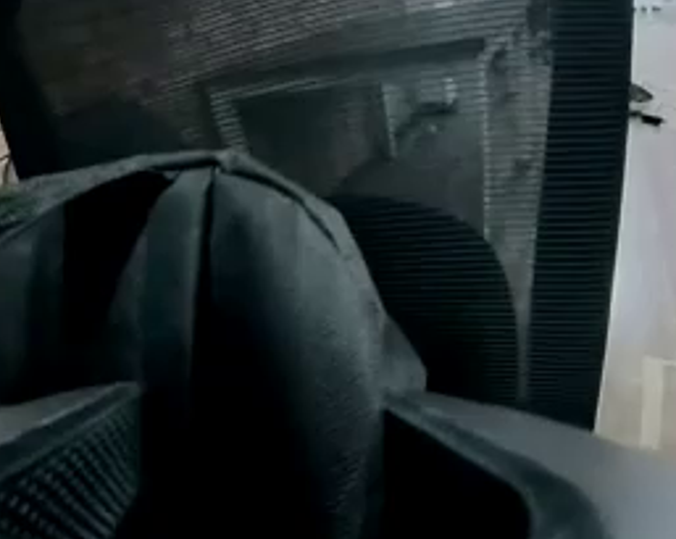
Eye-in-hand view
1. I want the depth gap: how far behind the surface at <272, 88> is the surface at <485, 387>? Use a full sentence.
How much farther the surface at <485, 387> is than the surface at <272, 88> from the camera: 6.5cm.
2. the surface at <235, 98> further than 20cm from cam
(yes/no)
Yes
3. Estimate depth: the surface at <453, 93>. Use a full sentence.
From where the picture was taken, the surface at <453, 93> is about 22.5cm away.
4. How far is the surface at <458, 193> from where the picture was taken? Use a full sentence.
The surface at <458, 193> sits 24.8cm from the camera.
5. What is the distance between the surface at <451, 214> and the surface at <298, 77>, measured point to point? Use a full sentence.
Taking depth into account, the surface at <451, 214> and the surface at <298, 77> are 13.2cm apart.
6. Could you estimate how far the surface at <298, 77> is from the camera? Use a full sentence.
The scene depth at the surface at <298, 77> is 23.3cm.
